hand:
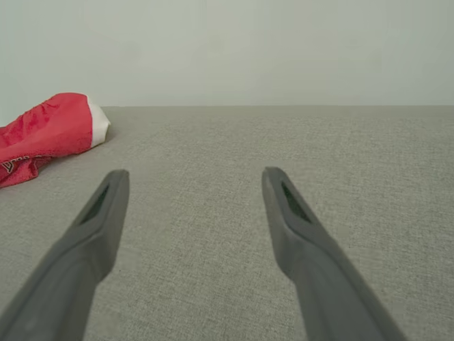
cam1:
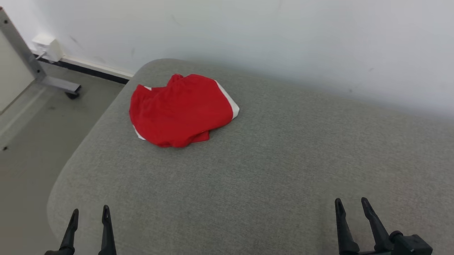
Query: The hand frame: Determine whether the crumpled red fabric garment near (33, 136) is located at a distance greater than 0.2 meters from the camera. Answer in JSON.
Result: {"value": true}
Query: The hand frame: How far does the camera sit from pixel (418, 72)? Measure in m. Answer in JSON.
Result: {"value_m": 0.500}
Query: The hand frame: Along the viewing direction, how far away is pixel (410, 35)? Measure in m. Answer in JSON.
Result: {"value_m": 0.480}
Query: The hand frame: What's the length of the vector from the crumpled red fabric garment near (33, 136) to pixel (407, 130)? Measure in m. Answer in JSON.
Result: {"value_m": 0.410}
